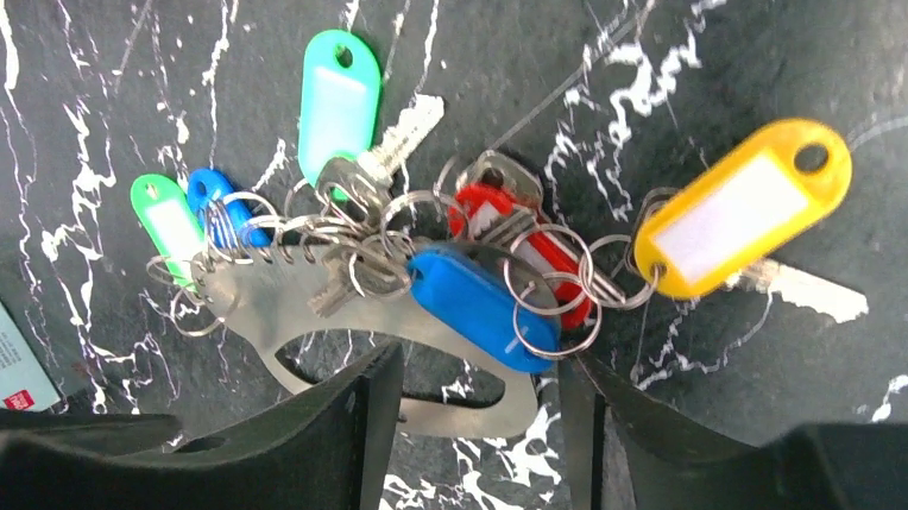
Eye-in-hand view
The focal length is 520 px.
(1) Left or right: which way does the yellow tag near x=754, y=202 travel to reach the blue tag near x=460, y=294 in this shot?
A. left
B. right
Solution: A
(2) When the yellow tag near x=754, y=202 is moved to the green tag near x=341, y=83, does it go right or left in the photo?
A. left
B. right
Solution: A
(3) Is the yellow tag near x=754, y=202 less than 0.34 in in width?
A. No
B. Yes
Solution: A
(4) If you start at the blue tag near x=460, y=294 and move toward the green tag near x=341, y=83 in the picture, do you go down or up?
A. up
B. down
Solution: A
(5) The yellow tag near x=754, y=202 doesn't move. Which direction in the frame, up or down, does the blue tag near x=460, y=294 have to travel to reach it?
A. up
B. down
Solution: A
